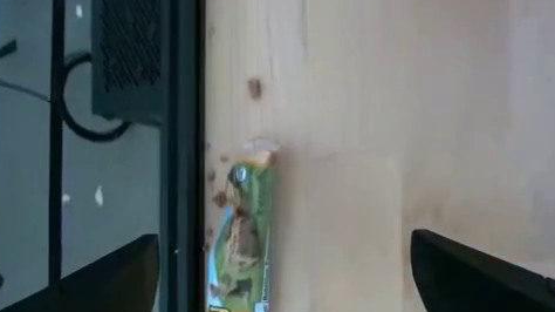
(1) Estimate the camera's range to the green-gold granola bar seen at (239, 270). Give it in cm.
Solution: 18.8 cm
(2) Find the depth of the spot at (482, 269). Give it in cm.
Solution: 8.1 cm
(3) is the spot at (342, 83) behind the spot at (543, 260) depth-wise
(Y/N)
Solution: Y
